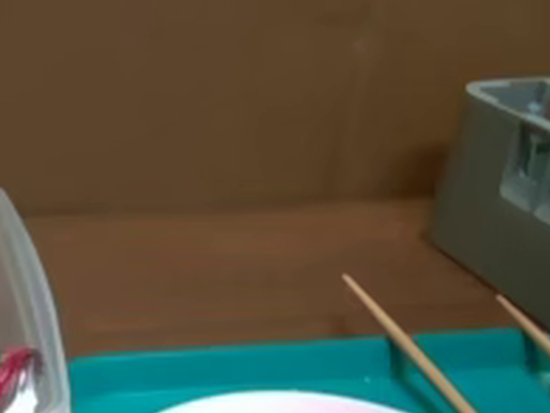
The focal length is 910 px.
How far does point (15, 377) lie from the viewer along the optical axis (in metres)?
0.25

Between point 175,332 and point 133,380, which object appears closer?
point 133,380

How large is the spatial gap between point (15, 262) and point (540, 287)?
0.34 metres

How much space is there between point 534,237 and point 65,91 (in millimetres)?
300

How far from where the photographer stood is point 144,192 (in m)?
0.64

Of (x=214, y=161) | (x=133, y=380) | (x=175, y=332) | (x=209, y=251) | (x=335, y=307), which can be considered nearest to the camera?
(x=133, y=380)

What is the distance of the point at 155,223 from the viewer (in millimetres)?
622

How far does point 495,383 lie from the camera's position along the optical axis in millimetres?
473

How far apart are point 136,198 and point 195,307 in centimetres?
14.5

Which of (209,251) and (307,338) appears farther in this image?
(209,251)

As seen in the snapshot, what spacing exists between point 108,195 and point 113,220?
0.02m

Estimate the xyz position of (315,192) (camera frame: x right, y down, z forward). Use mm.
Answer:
(27, -9, 685)

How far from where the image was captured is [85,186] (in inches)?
24.45

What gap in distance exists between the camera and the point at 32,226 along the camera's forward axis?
595 millimetres

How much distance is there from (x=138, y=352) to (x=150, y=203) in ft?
0.63

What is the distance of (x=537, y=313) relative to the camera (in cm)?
55.4

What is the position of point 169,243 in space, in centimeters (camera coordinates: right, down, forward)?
(-7.0, 2.4, 59.5)

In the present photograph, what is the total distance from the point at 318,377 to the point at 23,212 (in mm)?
261

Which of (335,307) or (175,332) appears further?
(335,307)

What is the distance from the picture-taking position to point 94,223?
2.003ft

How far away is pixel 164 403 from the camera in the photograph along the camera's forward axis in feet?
1.37

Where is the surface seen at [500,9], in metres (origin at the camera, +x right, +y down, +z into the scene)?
(0.151, -0.132, 0.682)

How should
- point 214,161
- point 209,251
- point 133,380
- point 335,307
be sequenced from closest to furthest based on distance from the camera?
point 133,380 → point 335,307 → point 209,251 → point 214,161
